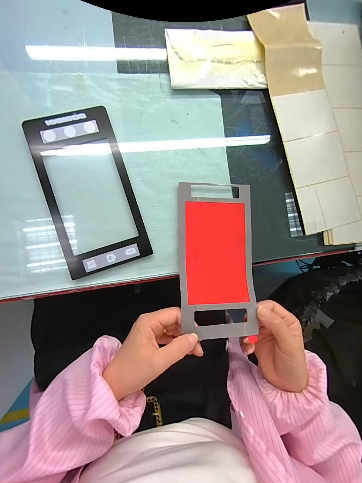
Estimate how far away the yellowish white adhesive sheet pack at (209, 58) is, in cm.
29.4
